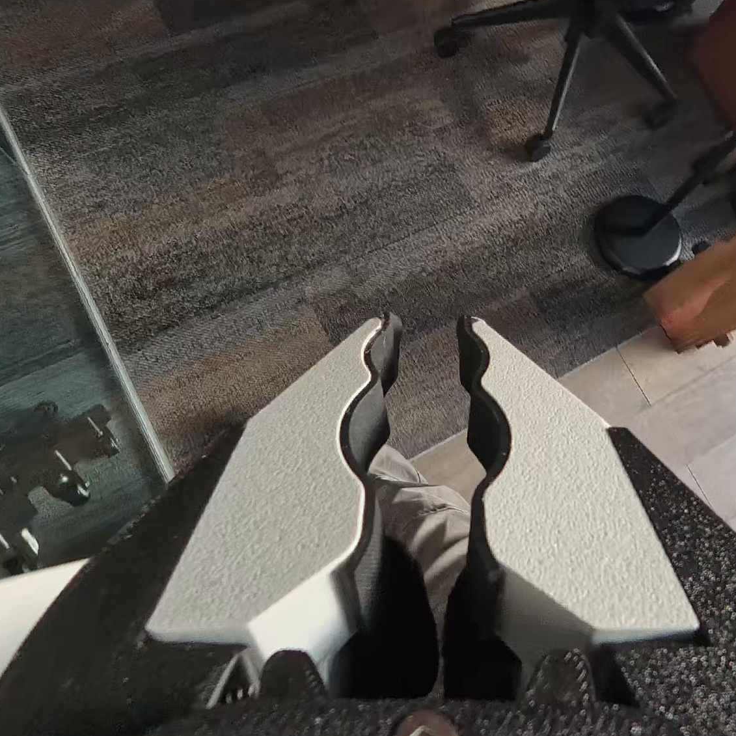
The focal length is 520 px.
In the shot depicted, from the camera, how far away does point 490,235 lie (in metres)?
1.346

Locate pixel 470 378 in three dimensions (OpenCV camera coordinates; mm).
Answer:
(26, 2, 121)

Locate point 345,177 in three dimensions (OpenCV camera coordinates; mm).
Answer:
(-38, -491, 1380)

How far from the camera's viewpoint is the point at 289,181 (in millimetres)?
1374

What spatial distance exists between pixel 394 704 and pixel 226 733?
18 millimetres

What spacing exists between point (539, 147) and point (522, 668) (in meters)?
1.482

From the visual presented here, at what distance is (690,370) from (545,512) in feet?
4.720

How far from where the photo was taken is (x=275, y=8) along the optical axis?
1.501 m

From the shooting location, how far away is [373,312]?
4.243ft

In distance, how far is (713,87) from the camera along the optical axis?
145.0 cm

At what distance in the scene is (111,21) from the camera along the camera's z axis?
4.834 feet

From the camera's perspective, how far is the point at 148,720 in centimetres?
5.8

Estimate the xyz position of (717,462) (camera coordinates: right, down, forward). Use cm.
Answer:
(88.7, 23.4, 120.0)

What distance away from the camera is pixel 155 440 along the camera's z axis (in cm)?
121.3

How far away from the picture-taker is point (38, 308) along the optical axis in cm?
128.7

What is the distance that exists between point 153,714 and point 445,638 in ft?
0.664
